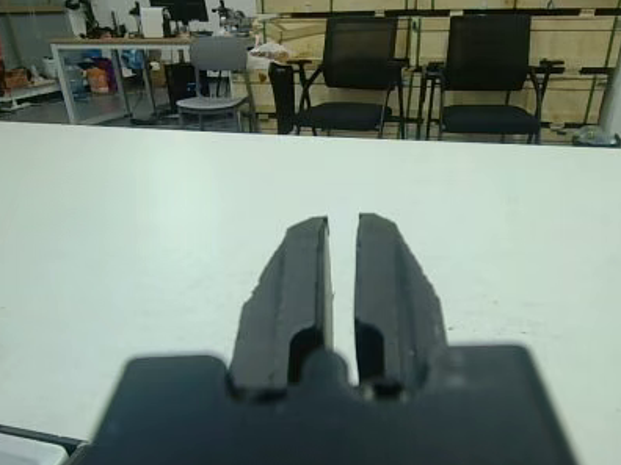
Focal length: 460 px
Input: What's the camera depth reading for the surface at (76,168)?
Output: Around 549 mm.
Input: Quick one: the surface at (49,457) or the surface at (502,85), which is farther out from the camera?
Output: The surface at (502,85).
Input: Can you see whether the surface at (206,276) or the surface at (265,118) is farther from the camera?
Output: The surface at (265,118).
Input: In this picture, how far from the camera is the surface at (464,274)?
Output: Around 301 mm.
